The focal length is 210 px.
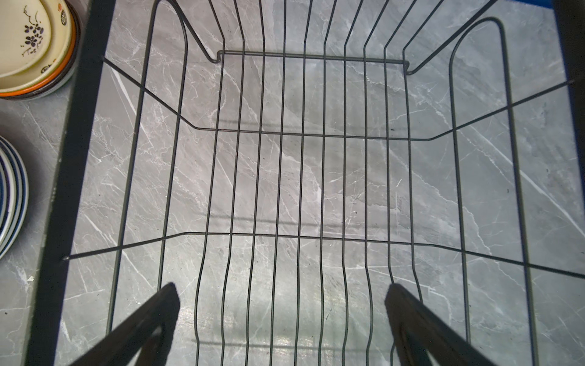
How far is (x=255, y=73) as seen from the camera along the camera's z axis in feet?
0.936

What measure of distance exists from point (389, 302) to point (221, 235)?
208 millimetres

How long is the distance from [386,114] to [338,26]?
140 millimetres

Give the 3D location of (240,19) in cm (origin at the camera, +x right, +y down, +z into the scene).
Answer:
(-6.5, -21.3, 29.7)

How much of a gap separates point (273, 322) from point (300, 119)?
24.1cm

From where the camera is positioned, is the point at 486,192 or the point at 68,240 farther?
the point at 486,192

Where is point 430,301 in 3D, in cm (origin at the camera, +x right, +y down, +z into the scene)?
(17.7, 14.2, 25.0)

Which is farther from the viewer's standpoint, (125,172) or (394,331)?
(125,172)

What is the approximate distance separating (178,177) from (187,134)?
54 mm

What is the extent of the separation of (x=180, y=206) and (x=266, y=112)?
0.526 ft

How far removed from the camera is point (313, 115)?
0.277 m

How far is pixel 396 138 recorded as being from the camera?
274mm

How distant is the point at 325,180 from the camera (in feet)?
0.875

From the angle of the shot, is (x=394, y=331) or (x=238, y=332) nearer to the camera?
(x=394, y=331)

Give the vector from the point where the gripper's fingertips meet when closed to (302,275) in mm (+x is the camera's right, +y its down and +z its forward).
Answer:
(22, 62, 158)

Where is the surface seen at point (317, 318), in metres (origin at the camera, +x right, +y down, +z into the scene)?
(0.038, 0.159, 0.246)

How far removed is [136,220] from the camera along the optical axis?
10.27 inches

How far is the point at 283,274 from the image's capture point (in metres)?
0.252

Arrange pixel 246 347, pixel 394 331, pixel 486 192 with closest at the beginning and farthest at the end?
pixel 394 331 < pixel 246 347 < pixel 486 192

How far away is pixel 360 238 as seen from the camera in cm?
25.8

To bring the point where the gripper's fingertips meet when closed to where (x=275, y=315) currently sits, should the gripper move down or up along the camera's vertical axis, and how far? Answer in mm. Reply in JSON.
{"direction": "down", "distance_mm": 104}

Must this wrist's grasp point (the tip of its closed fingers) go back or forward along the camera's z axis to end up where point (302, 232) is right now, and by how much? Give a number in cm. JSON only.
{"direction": "forward", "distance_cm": 16.4}

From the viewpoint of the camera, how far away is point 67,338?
0.797 feet

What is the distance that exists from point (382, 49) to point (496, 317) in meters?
0.353

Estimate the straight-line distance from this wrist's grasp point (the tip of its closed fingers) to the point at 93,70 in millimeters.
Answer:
165

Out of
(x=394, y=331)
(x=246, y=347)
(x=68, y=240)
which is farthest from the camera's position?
(x=246, y=347)

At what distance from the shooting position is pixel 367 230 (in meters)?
0.259
